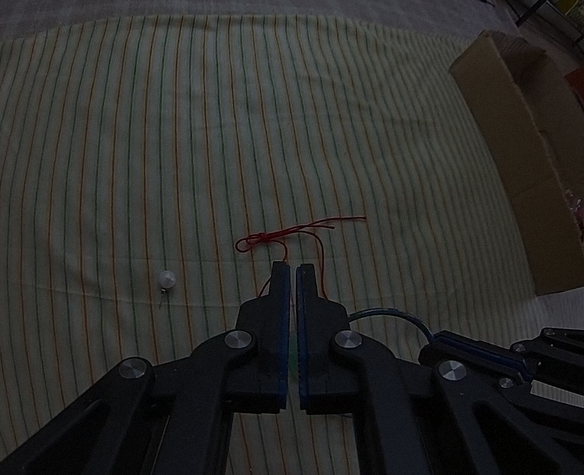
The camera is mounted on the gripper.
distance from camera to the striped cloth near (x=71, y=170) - 0.16 m
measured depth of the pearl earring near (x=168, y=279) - 0.16 m
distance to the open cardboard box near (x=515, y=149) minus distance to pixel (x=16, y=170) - 0.10 m
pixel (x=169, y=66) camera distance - 0.19 m
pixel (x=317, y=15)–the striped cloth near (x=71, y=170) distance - 0.23 m
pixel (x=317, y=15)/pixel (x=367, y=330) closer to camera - Pixel (x=367, y=330)
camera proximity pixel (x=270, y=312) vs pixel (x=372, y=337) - Pixel (x=270, y=312)
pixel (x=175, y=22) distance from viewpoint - 0.20 m
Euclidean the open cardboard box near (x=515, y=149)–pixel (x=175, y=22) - 0.30 m
